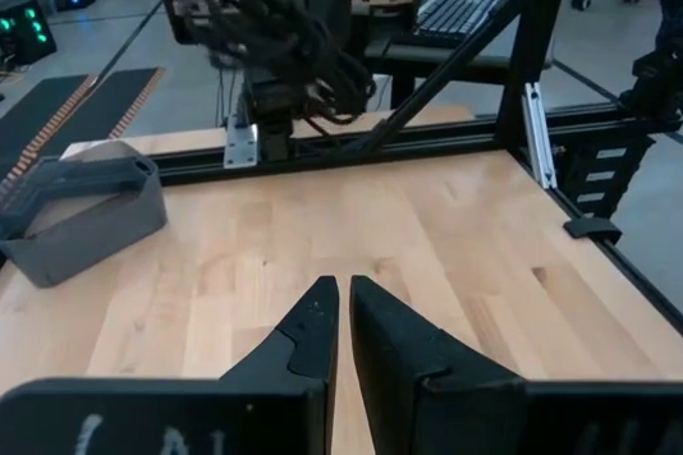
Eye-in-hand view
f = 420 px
Find the depth of the small grey bin. -> ~47.0 cm
The small grey bin width? -> ~19.2 cm
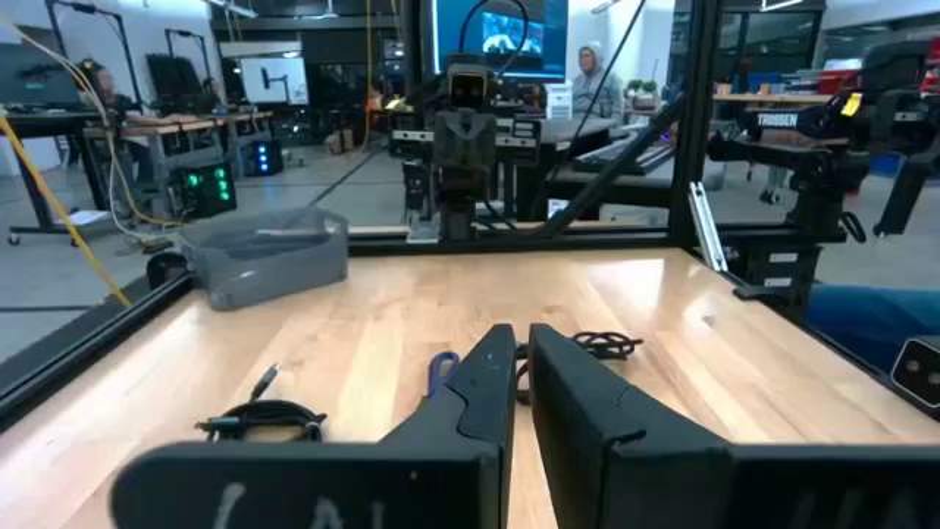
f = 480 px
Find the depth of the small grey bin. -> ~60.8 cm
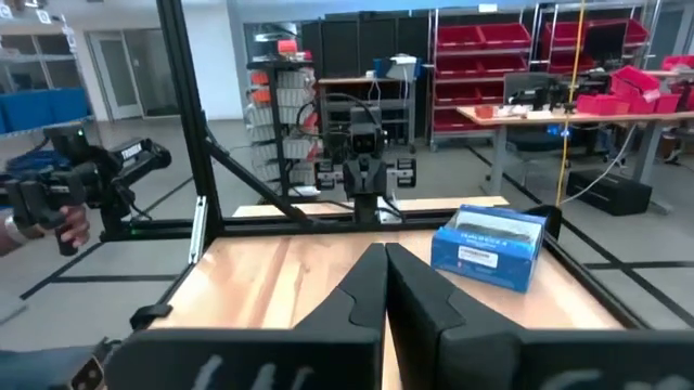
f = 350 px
Find the depth of the blue box at (488,244). -> ~59.3 cm
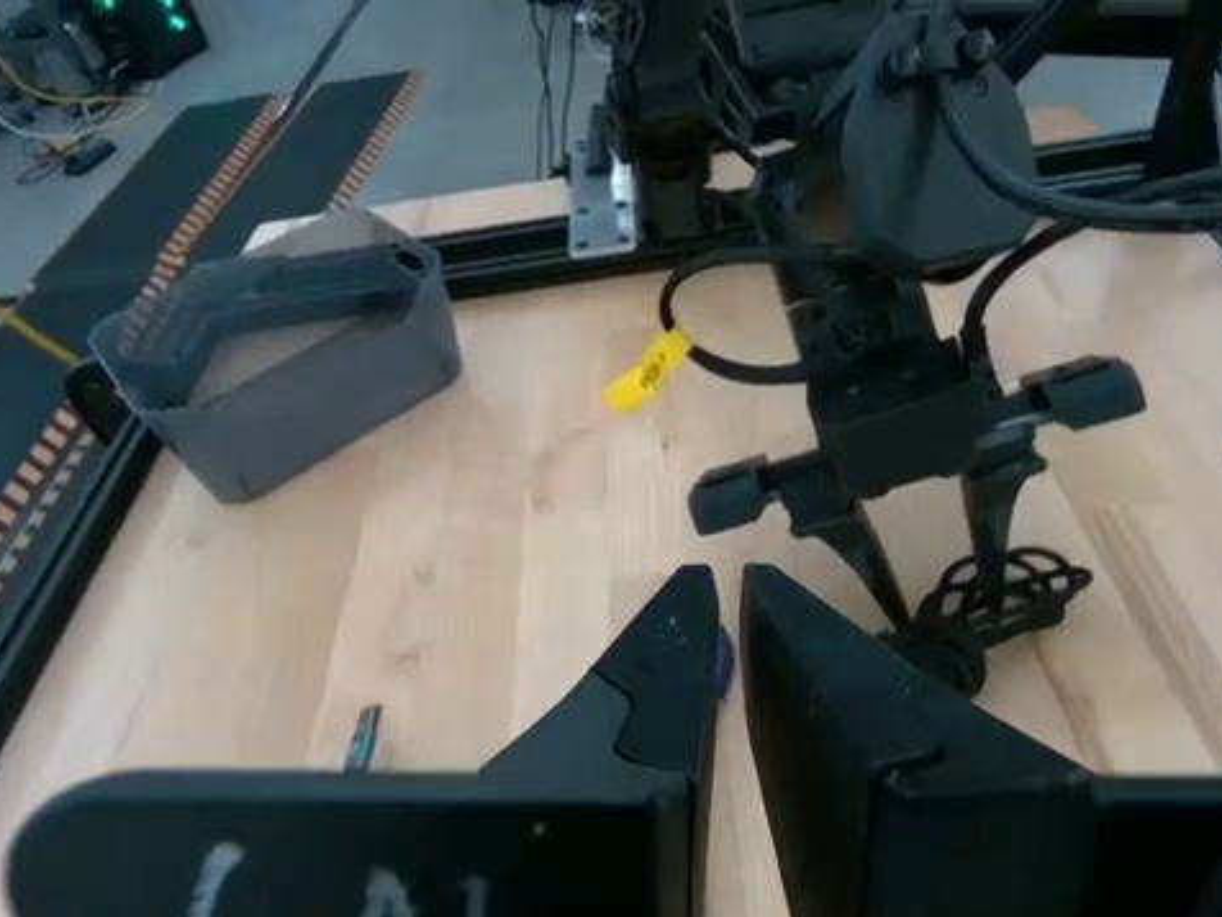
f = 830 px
Find the depth of the small grey bin. -> ~54.8 cm
